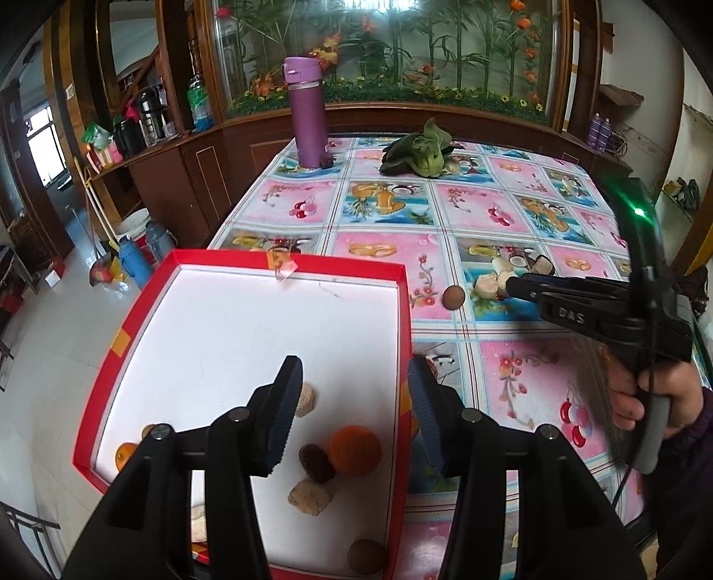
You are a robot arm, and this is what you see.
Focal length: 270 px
1. Estimate the extra distance from the camera to the spot at <321, 77> compared with the spot at <361, 424>. Give it in inches. Answer in a sentence.
I'd say 7.3 inches.
2. please estimate depth for the spot at <553, 198>
Give it in inches. Answer in a sentence.
The spot at <553, 198> sits about 16.0 inches away.
3. Please determine how far apart the spot at <553, 198> and the spot at <319, 151> are. Give it in inches. Tell me briefly.
About 18.3 inches apart.
4. Does the camera see the spot at <493, 335> at a greater distance than the spot at <370, 155>?
no
